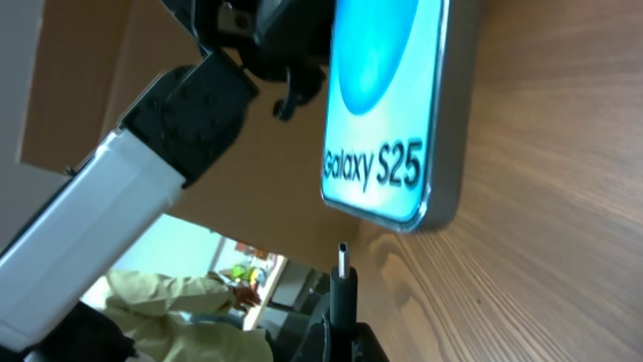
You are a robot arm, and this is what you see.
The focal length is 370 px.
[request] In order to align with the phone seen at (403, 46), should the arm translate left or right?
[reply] right
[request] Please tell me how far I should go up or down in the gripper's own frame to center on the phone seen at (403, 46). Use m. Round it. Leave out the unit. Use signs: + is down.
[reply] -0.07
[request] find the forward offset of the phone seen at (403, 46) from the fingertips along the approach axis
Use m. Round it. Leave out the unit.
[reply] 0.01
